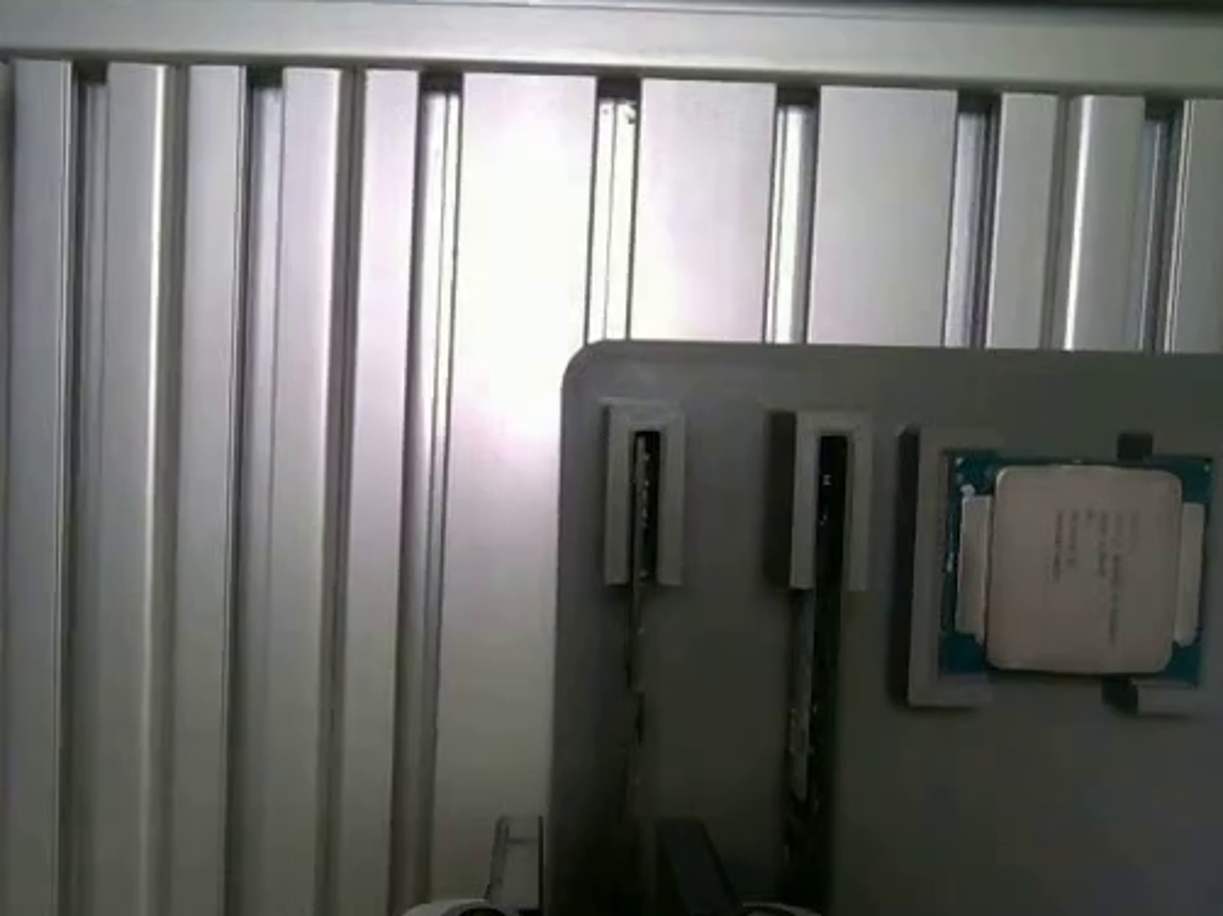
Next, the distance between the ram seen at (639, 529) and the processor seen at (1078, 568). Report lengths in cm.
9.0
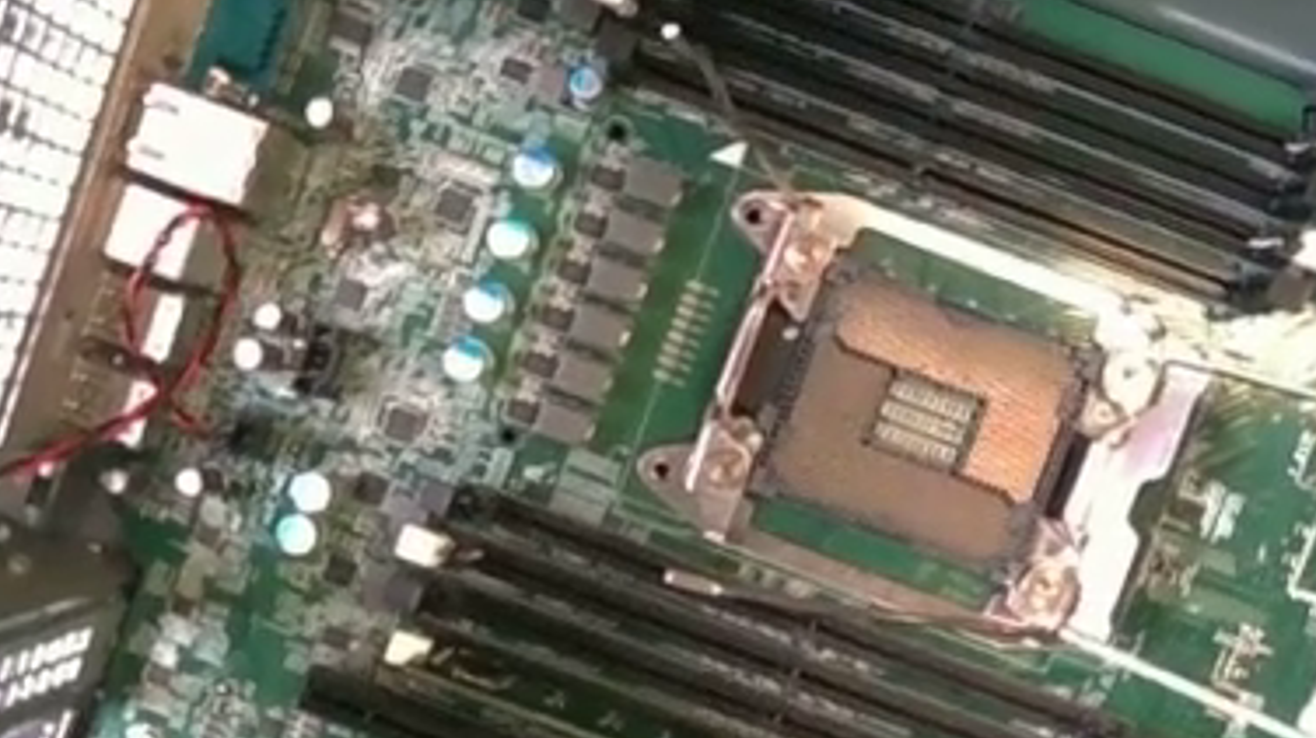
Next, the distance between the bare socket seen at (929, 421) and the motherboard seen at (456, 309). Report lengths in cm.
10.0
